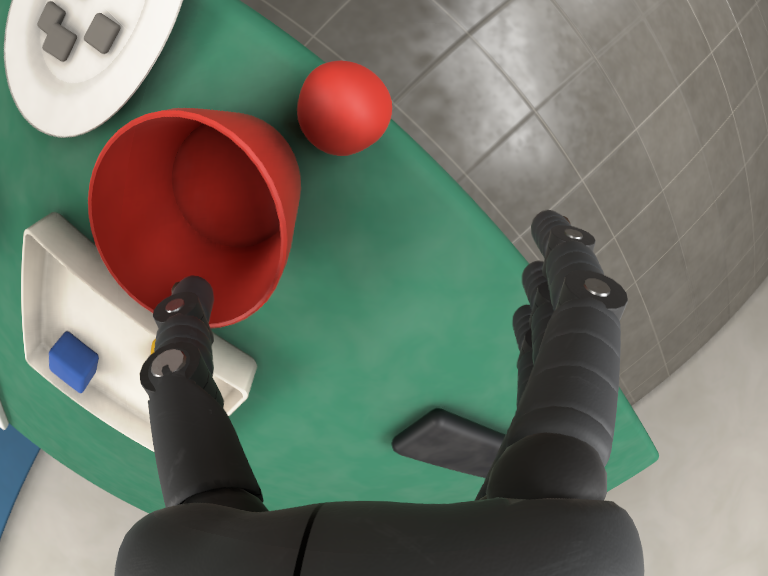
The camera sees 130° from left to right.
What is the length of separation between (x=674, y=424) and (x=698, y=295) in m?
0.834

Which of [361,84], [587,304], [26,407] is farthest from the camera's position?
[26,407]

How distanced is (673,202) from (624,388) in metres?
1.188

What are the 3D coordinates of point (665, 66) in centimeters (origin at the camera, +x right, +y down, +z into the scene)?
(99.2, -78.0, 71.3)

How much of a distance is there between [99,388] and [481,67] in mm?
1086

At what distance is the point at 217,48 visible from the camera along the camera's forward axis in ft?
0.487

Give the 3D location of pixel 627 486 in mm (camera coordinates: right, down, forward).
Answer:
(1511, 1231, 1464)

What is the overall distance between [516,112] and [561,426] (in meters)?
1.042

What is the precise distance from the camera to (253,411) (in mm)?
324

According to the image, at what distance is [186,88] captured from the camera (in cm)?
15.9

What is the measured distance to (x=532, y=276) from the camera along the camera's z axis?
0.415 feet

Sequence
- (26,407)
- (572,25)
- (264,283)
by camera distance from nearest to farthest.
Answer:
(264,283) < (26,407) < (572,25)

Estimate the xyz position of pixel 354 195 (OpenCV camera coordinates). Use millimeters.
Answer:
(-18, -58, 206)

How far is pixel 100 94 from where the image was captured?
0.137 m

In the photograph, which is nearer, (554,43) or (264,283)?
(264,283)

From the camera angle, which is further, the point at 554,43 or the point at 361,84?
the point at 554,43

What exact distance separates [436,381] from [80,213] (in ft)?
1.146

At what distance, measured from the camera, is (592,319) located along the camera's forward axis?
6.1 centimetres

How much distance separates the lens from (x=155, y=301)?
0.158 meters

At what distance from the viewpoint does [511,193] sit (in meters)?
0.999

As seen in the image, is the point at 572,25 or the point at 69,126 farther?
the point at 572,25

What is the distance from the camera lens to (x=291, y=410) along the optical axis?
322 mm

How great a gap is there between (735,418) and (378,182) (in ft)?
7.889
